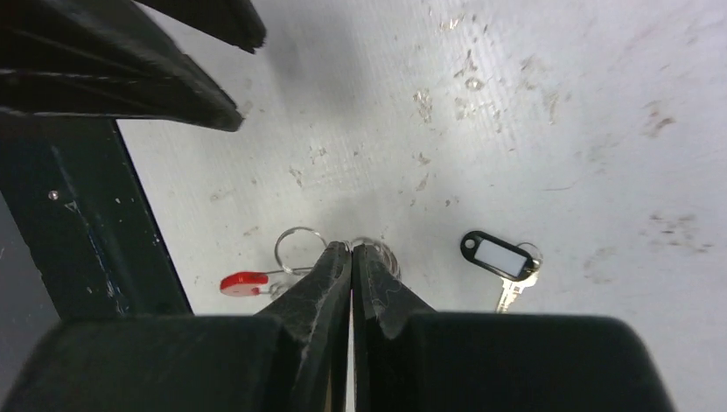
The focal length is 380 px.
[request] Looking at this photo, would you say the surface at <126, 202> is nearer to the camera than the surface at <412, 73>?
[reply] Nope
[request] Pick the nearer of the surface at <139, 113> and the surface at <248, 164>.
[reply] The surface at <139, 113>
[request] what is distance of the surface at <373, 87> to the camera
No need to be exact.
[reply] 246 mm
[request] Report the depth value at the surface at <566, 129>. No need to be exact.
[reply] 229 mm
[request] Taking depth into account, what's the distance between the surface at <412, 73> and the surface at <126, 202>? No need to be exact.
[reply] 245 mm
[request] Can you tell how far the surface at <440, 60> is from the camera? No need to be exact.
[reply] 235 mm
